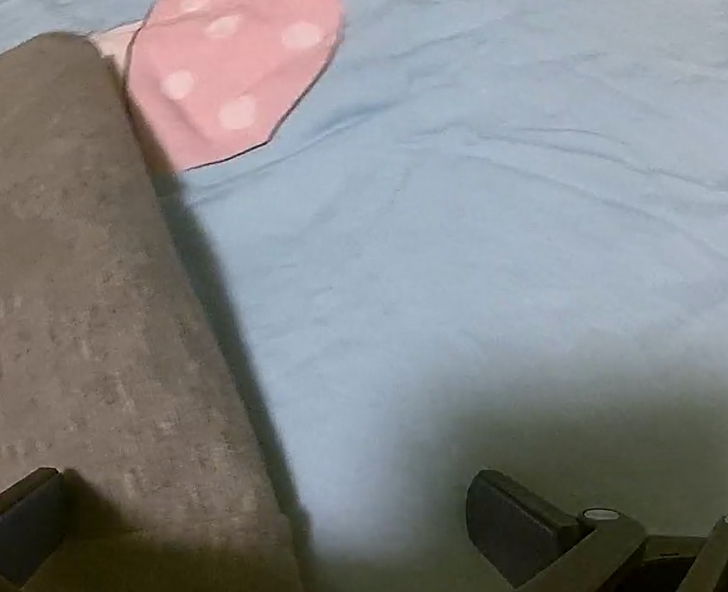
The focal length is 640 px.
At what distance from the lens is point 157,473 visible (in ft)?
0.42

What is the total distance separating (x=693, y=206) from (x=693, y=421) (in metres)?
0.07

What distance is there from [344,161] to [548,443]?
109 millimetres

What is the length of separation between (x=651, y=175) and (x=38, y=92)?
8.60 inches

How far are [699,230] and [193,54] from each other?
199 mm

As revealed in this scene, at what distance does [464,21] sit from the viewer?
22.2 centimetres

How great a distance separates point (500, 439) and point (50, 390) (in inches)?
4.39

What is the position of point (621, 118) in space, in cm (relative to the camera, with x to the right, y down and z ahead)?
(8.5, -5.7, 18.9)

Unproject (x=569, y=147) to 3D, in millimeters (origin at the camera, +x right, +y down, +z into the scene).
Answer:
(65, -46, 188)

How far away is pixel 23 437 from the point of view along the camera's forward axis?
13.4 centimetres

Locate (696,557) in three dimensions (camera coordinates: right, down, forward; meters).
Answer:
(0.052, 0.038, 0.082)

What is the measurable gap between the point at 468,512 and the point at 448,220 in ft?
0.28

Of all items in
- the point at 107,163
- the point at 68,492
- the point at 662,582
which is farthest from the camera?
the point at 107,163

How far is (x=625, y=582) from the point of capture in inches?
3.24

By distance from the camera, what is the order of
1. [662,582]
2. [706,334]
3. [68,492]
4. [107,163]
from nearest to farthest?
[662,582], [68,492], [706,334], [107,163]

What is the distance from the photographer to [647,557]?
0.08 metres

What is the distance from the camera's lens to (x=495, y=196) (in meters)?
0.18

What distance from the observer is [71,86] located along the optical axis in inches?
8.45

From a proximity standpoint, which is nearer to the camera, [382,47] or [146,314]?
[146,314]

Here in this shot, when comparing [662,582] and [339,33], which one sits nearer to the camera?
[662,582]

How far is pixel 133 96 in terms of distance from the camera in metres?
0.24

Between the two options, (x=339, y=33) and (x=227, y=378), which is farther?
(x=339, y=33)

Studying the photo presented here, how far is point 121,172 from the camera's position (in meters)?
0.19
